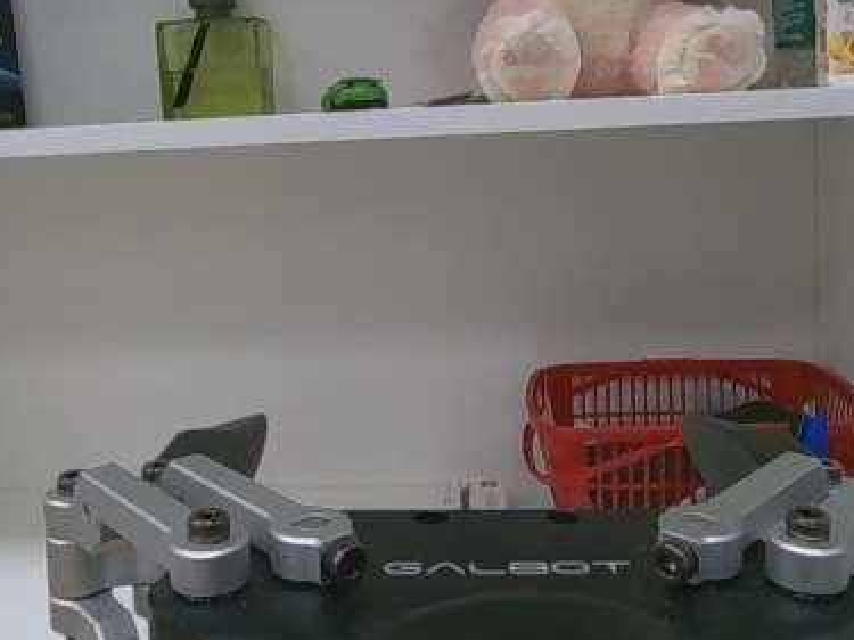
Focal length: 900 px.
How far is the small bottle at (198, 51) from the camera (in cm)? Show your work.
True span: about 9.7 cm
Endpoints: (158, 54), (269, 47)
Span in the image = sqrt((269 - 158)^2 + (54 - 47)^2) = 111 px
Distance = focal length * true span / span in the image = 900 * 9.7 / 111 = 78.6 cm
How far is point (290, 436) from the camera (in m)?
0.847
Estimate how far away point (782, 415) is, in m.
0.772
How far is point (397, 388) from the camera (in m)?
0.832
